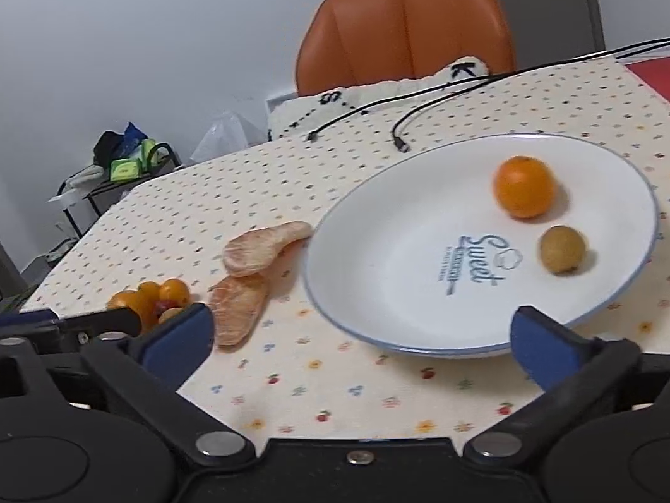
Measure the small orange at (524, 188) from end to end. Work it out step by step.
Actual size ≈ 4.0 cm
Endpoints: (524, 156), (524, 218)
Apparent size = 218 - 156 = 62 px
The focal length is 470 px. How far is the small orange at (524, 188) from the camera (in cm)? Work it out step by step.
Depth = focal length · actual size / apparent size = 470 · 4.0 / 62 = 30.3 cm
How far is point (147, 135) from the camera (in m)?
1.993
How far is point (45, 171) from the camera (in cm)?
212.7
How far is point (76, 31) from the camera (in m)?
1.765
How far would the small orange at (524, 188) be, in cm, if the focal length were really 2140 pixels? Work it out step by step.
Depth = focal length · actual size / apparent size = 2140 · 4.0 / 62 = 138.1 cm
